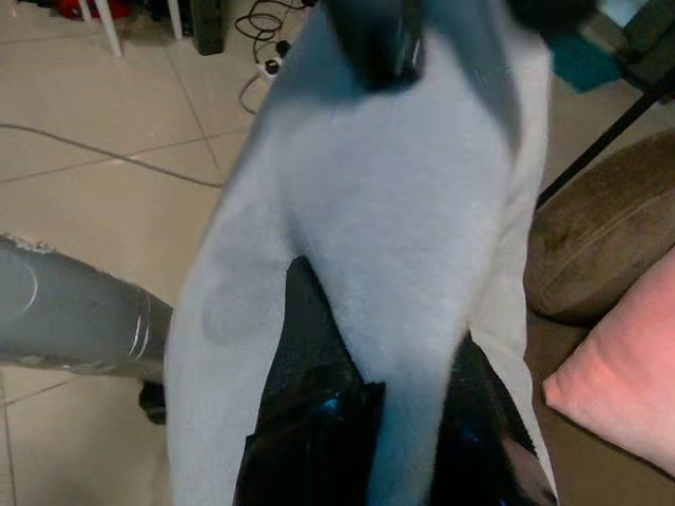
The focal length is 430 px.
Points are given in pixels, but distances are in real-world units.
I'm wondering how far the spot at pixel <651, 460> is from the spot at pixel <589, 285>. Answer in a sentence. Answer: Going straight from the spot at pixel <589, 285> to the spot at pixel <651, 460> covers 21.4 cm.
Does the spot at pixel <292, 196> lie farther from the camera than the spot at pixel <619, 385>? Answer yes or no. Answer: No.
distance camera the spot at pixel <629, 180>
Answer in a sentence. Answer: The distance between the lens and the spot at pixel <629, 180> is 52.1 cm.
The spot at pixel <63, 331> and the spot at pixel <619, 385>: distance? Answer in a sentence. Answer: The segment joining the spot at pixel <63, 331> and the spot at pixel <619, 385> has a length of 57.6 cm.
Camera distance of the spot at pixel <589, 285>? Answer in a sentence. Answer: The spot at pixel <589, 285> has a depth from the camera of 57.0 cm.
